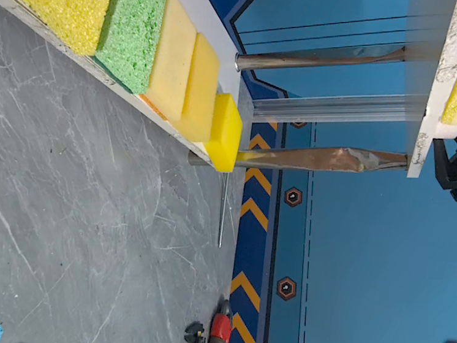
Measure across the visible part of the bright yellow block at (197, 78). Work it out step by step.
True size ≈ 12.0 cm
Edge pixels: (189, 140), (204, 37)
Size in the image = √((204 - 189)² + (140 - 37)²) = 104 px
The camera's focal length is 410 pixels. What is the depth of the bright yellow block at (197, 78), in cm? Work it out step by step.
Depth = focal length × true size / size in the image = 410 × 12.0 / 104 = 47.3 cm
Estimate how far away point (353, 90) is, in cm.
100.5
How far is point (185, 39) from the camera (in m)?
0.47
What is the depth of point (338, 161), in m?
0.60
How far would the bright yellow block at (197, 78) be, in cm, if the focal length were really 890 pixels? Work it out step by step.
Depth = focal length × true size / size in the image = 890 × 12.0 / 104 = 102.7 cm
